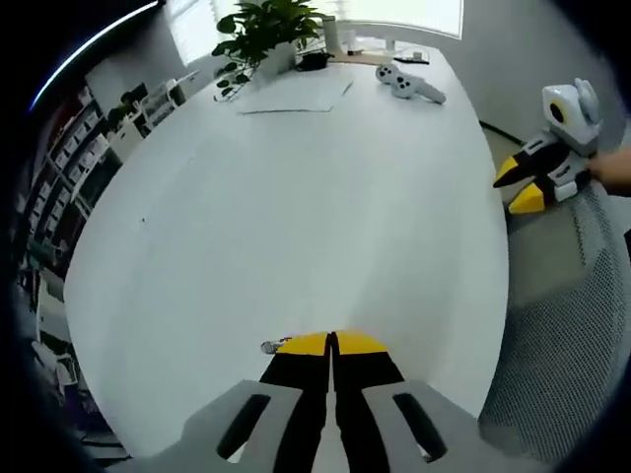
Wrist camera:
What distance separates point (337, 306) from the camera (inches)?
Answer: Approx. 7.6 inches
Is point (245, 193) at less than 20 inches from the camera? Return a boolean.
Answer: True
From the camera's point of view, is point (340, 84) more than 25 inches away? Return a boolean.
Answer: False
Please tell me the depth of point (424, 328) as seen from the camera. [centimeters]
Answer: Approx. 17.0 centimeters
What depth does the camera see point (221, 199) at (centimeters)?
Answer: Approx. 27.9 centimeters
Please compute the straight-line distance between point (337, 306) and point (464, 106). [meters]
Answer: Approx. 0.552 meters
